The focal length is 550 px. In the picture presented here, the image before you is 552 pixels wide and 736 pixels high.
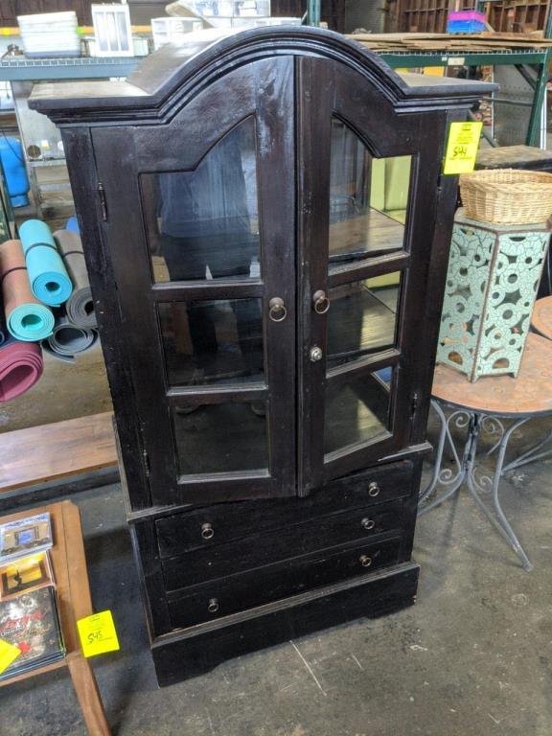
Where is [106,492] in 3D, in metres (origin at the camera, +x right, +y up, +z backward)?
(-0.72, -0.53, -2.35)

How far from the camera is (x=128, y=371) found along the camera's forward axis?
1195 mm

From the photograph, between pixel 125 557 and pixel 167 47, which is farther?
pixel 125 557

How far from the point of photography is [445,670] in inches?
63.4

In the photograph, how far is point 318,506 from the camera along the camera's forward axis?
1522 millimetres

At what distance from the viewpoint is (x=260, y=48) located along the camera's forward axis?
0.95 m

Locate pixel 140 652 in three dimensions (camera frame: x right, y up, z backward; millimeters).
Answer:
(-415, -869, -1692)

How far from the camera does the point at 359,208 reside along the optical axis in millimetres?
1225

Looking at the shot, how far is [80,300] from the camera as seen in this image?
156cm

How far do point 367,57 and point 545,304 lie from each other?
164cm

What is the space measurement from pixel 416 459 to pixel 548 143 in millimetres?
4866

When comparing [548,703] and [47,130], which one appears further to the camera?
[47,130]

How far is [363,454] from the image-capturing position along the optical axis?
144cm

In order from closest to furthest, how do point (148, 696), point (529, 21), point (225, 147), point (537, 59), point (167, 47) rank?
1. point (225, 147)
2. point (167, 47)
3. point (148, 696)
4. point (537, 59)
5. point (529, 21)

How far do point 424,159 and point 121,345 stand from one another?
751 mm

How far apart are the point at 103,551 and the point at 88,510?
0.26 m

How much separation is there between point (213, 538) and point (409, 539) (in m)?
0.64

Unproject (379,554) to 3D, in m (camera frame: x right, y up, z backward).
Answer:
(0.32, -0.57, -1.69)

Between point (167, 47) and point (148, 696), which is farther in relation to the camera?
point (148, 696)

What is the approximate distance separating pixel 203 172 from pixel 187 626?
3.95 ft

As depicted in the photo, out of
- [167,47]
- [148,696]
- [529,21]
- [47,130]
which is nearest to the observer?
[167,47]

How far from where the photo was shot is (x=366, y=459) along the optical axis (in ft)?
4.78

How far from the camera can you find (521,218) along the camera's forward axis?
5.14ft
